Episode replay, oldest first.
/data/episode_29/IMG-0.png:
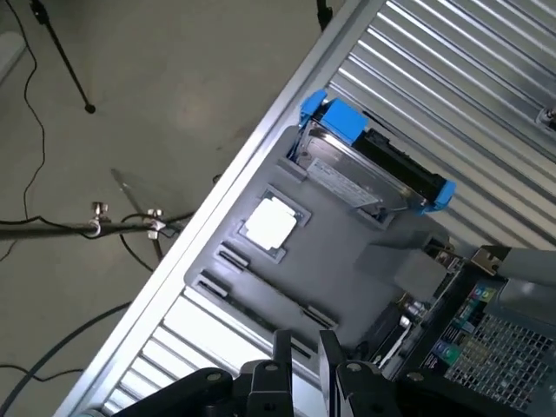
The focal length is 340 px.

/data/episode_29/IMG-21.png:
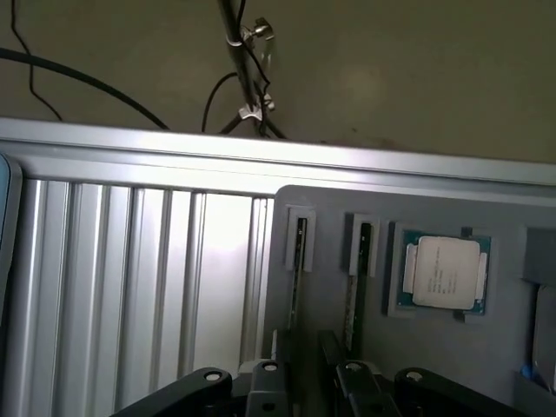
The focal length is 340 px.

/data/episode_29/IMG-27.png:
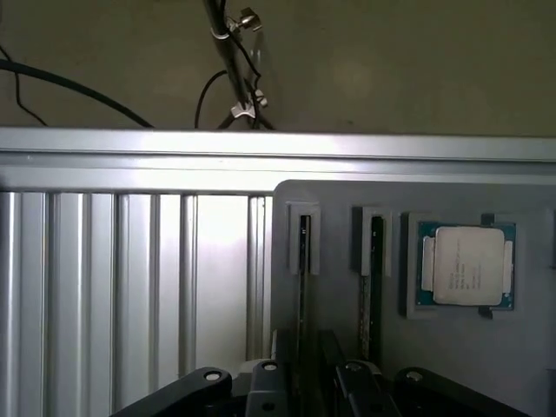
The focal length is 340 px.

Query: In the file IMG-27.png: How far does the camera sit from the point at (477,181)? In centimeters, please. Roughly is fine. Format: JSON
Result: {"value_cm": 20}
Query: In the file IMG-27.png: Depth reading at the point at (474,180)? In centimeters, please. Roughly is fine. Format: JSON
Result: {"value_cm": 20}
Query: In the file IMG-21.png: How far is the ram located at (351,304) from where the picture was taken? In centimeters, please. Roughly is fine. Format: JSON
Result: {"value_cm": 20}
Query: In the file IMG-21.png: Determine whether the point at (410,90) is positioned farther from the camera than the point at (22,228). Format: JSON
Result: {"value": true}
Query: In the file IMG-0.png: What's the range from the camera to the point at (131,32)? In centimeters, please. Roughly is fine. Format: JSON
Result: {"value_cm": 126}
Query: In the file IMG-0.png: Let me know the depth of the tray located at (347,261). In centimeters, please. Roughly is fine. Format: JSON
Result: {"value_cm": 37}
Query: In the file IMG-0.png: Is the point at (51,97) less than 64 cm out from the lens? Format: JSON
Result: {"value": false}
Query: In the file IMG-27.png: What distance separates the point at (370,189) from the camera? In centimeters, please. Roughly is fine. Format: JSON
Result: {"value_cm": 19}
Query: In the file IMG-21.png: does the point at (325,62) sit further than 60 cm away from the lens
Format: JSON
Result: {"value": true}
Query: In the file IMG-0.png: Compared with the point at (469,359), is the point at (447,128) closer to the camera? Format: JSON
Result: {"value": false}
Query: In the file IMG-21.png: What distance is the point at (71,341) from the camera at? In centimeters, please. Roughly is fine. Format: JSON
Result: {"value_cm": 22}
